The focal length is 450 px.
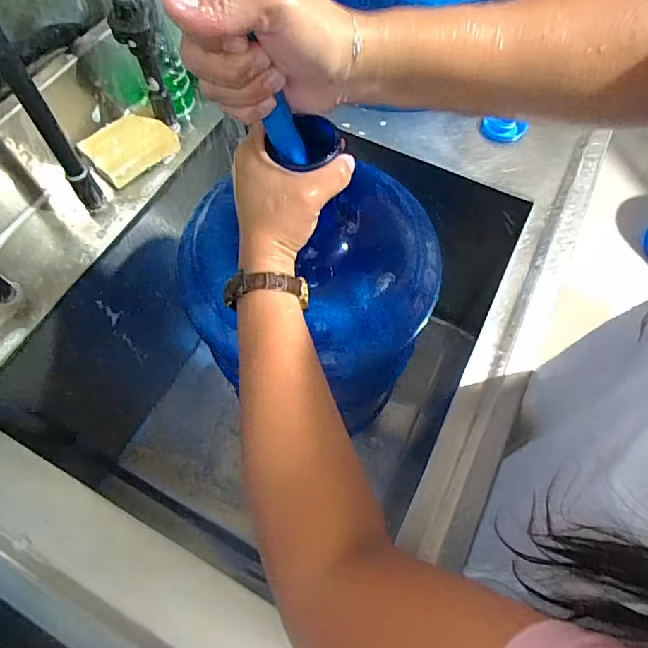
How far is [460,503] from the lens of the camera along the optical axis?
40.2 cm

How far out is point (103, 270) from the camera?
561mm

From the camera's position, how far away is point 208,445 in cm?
76.9

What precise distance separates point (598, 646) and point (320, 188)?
0.885 feet

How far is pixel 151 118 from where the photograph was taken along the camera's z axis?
1.907ft

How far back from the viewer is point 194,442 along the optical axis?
76.6 centimetres

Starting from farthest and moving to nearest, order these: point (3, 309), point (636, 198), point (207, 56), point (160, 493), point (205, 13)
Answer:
point (636, 198), point (160, 493), point (3, 309), point (207, 56), point (205, 13)

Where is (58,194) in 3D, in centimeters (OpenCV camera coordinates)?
(-33.5, -16.4, 57.0)

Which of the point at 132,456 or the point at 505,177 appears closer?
the point at 505,177

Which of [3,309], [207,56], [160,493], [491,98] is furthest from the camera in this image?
[160,493]

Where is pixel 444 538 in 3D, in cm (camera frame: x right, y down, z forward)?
(10.2, 18.2, 38.3)

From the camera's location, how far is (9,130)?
1.646 feet

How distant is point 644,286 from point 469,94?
168.0cm

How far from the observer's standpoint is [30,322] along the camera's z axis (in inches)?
19.30

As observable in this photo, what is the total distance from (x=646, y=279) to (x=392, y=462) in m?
1.382

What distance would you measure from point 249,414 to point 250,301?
78 mm

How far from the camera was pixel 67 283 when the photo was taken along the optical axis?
1.673 ft

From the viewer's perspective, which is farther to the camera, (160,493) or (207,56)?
(160,493)

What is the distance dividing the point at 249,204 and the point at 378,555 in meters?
0.236

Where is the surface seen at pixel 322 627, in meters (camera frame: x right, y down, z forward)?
(-0.001, 0.144, 0.214)

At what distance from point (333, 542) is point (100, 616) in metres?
0.259

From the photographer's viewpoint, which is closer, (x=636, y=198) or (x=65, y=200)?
(x=65, y=200)

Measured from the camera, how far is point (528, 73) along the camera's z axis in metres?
0.273
